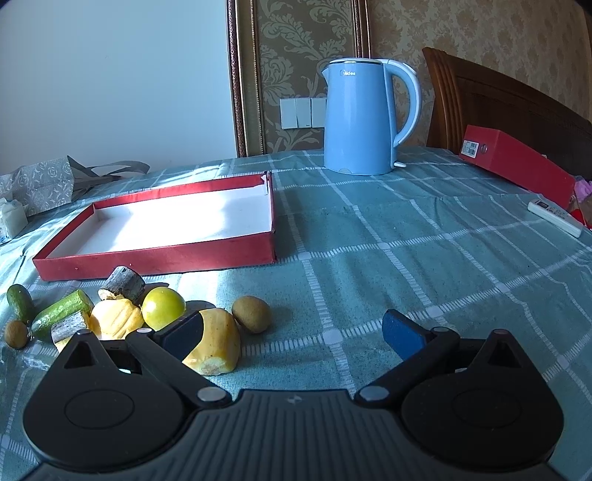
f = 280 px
Which way in the image, up or down, should the robot move the yellow-green tomato at (163, 308) to put it at the blue kettle?
Answer: up
Camera-relative depth: does the blue kettle move closer or farther to get to the shallow red box at (159, 255)?
Answer: closer
Look at the blue kettle: is the yellow-green tomato at (163, 308) to its left or its right in the photo?
Answer: left
With the shallow red box at (159, 255) as the goal, is the required motion of the red case at (517, 162) to the left or to the right in the image?
Answer: left
Is the kiwi under 1.9 cm wide? Return a boolean.
Answer: false
Considering the location of the kiwi at (252, 314), what displacement along the camera's left/right, up/down and forward/back would the blue kettle at (364, 114) need to reach it? Report lengths in centimeters. Positive means right and up and forward.
Answer: [-16.2, -29.5, -27.8]
Compared with the shallow red box at (159, 255), is the red case at (517, 162) closer to the camera or farther from it?
Answer: farther
Destination is the yellow-green tomato at (163, 308). Moving the blue kettle there: closer to the camera or farther from the camera?
Answer: closer
